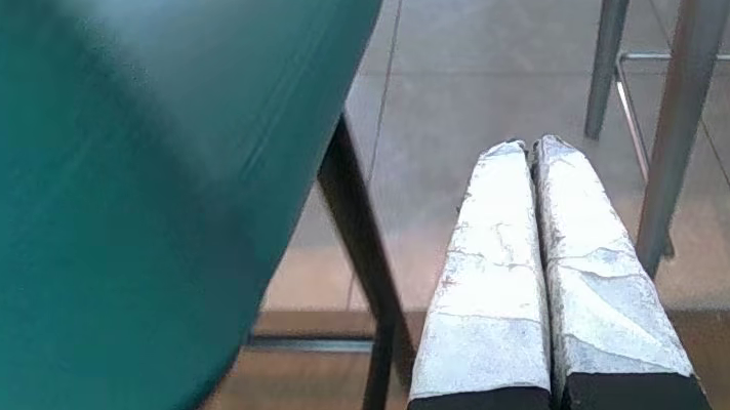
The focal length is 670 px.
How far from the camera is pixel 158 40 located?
0.893ft

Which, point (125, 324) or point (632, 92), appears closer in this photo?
point (125, 324)

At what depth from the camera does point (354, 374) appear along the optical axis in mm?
874

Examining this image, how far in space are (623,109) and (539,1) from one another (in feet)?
1.515

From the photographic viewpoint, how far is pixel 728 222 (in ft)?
3.194

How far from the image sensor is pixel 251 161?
0.242 m

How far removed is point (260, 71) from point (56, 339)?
0.406 ft

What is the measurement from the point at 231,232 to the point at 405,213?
85.6cm

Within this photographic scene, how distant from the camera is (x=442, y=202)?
108.3 centimetres

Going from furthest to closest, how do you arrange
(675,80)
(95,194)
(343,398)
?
(343,398) → (675,80) → (95,194)

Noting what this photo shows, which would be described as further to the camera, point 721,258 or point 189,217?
point 721,258

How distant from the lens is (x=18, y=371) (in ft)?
0.608

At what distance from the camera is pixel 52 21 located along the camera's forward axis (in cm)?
13.3

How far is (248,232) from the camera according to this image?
9.32 inches

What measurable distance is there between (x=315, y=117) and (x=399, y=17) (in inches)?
52.09

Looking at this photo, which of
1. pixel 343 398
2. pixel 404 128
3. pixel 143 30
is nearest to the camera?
pixel 143 30

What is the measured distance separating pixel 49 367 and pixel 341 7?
21.1cm

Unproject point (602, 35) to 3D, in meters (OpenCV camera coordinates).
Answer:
(0.382, -0.275, 1.024)

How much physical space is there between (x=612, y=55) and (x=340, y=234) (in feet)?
2.208

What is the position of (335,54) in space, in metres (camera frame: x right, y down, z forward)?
(-0.013, -0.071, 0.317)

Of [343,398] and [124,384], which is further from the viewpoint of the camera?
[343,398]

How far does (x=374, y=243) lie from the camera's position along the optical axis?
0.619 m

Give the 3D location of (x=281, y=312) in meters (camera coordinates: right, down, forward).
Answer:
(-0.112, 0.149, 0.963)
